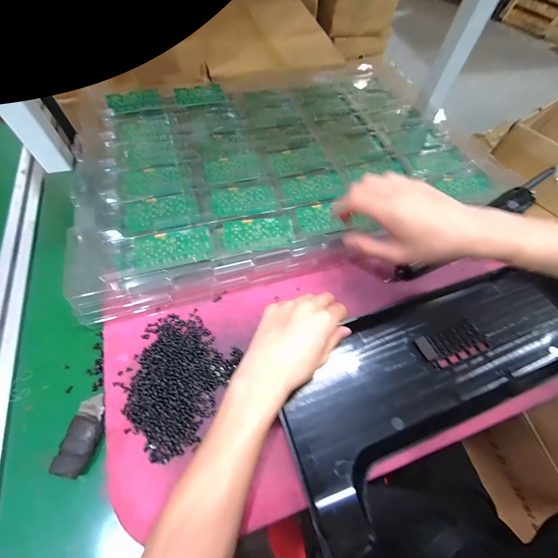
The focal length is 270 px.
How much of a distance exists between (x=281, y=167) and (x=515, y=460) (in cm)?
81.9

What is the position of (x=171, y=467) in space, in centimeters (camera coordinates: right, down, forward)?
(-10.7, 18.7, 26.7)

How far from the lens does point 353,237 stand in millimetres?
302

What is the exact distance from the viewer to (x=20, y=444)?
0.917 ft

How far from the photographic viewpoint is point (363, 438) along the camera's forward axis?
29.0 centimetres

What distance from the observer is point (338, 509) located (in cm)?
25.6

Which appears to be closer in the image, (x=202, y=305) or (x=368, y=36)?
(x=202, y=305)

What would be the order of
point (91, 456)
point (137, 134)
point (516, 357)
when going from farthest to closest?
point (137, 134) → point (516, 357) → point (91, 456)

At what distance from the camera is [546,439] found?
1.721 ft

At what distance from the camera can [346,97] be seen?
560mm

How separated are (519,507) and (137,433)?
0.83 m

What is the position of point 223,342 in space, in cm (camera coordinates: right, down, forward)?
(-6.9, 7.9, 33.5)

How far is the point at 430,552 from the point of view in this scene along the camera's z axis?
0.37m

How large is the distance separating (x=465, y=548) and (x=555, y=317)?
1.110 feet

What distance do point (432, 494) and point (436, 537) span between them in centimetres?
5.1

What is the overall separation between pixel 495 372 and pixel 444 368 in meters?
0.06

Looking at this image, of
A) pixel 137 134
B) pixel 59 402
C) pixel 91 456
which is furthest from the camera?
pixel 137 134

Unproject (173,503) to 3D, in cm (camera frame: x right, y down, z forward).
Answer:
(-8.9, 19.0, 22.7)

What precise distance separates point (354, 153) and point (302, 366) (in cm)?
39.3

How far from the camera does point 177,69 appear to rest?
85.3 centimetres

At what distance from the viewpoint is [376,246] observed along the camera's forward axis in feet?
0.94

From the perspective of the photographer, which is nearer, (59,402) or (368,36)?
(59,402)

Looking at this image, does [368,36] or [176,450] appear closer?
[176,450]
